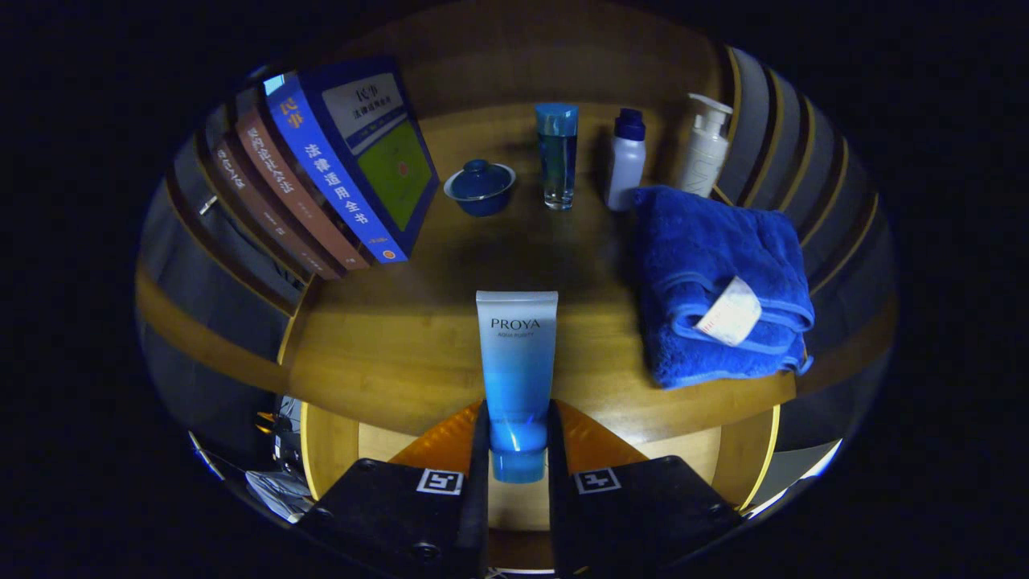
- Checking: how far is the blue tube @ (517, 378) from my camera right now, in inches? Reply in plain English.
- The blue tube @ (517, 378) is at a depth of 4.6 inches.
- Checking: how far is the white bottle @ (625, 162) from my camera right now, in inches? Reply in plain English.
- The white bottle @ (625, 162) is at a depth of 7.8 inches.
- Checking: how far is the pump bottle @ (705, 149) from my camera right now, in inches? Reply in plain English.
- The pump bottle @ (705, 149) is at a depth of 6.5 inches.
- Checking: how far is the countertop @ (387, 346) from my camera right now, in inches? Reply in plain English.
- The countertop @ (387, 346) is at a depth of 8.3 inches.
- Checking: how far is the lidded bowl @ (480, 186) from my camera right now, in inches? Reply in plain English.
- The lidded bowl @ (480, 186) is at a depth of 9.3 inches.
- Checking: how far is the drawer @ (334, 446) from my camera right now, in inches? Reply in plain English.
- The drawer @ (334, 446) is at a depth of 8.5 inches.
